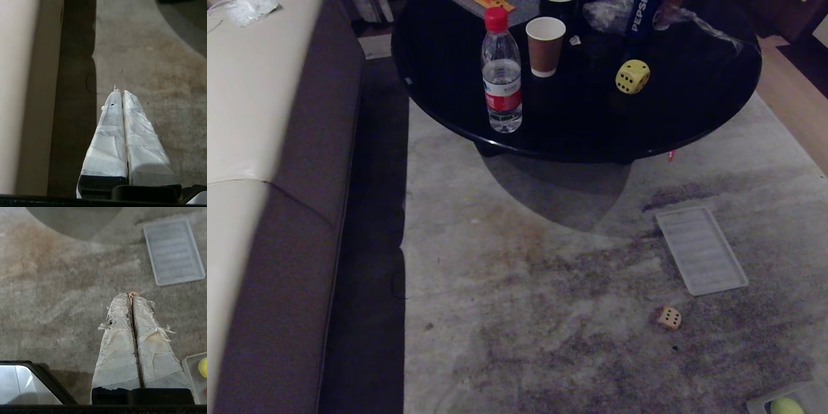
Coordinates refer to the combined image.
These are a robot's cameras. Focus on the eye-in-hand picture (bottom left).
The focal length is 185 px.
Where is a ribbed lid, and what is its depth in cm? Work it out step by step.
Location: (173, 251)
Edge pixels: (149, 257), (196, 246)
Size in the image = √((196 - 149)² + (257 - 246)²) = 48 px
Actual size ≈ 18.4 cm
Depth = focal length × actual size / size in the image = 185 × 18.4 / 48 = 70.9 cm
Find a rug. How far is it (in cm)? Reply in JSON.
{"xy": [44, 308], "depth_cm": 68.9}
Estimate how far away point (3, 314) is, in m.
0.694
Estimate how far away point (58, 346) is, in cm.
65.0
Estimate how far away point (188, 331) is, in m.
0.632
